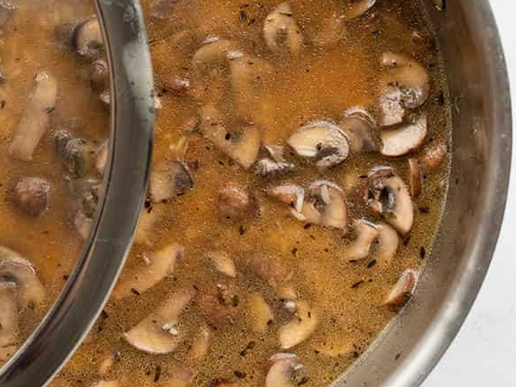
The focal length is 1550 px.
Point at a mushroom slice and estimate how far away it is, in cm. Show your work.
Position in the image: (34, 116)
Opposite edges: (19, 160), (50, 74)
Size in the image = sqrt((50 - 19)^2 + (160 - 74)^2) = 91 px
True size: about 3.6 cm
Distance = focal length * true size / size in the image = 1550 * 3.6 / 91 = 61.3 cm
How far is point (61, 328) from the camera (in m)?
0.590
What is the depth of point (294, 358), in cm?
78.1
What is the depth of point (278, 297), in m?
0.776
